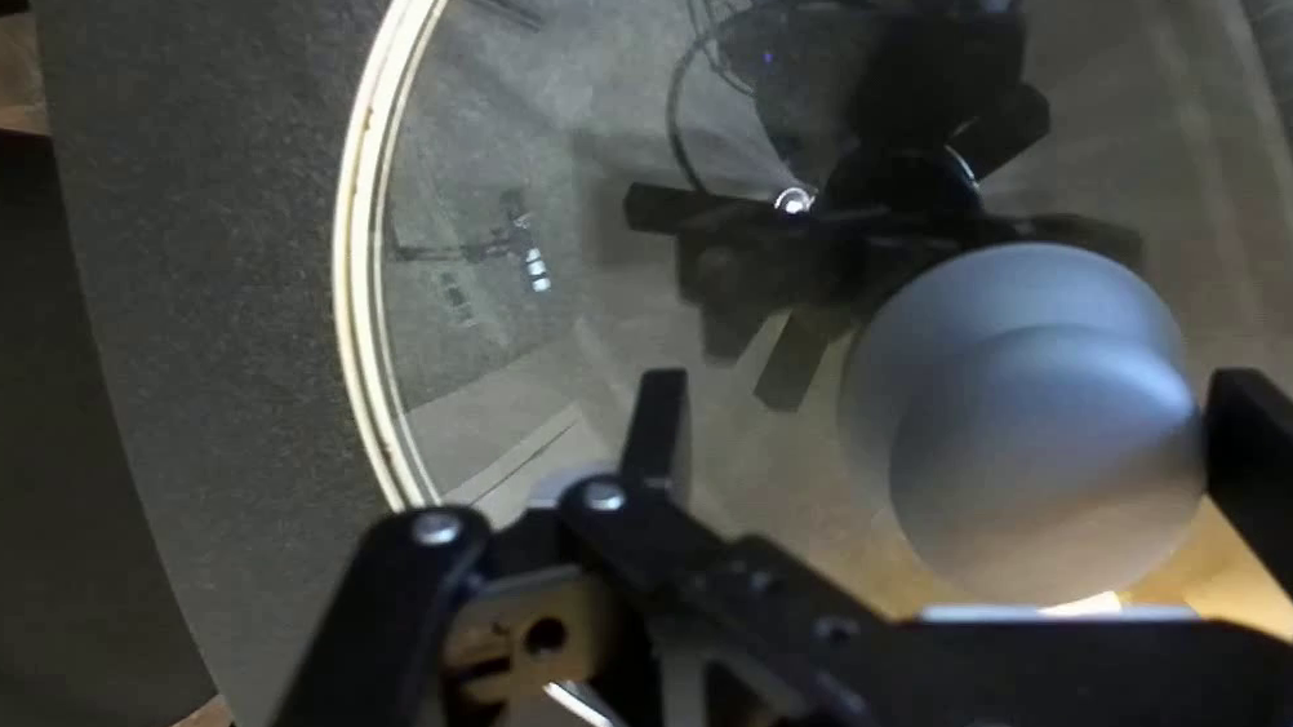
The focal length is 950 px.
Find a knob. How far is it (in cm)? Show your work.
Pixel: (1045, 468)
Endpoints: (864, 467), (1188, 382)
Span in pixels = sqrt((1188 - 864)**2 + (467 - 382)**2) = 335 px
Physical span ~ 5.5 cm
Distance from the camera = focal length * physical span / span in pixels = 950 * 5.5 / 335 = 15.6 cm
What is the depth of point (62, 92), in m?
0.193
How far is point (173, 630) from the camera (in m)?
0.637
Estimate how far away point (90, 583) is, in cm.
61.0
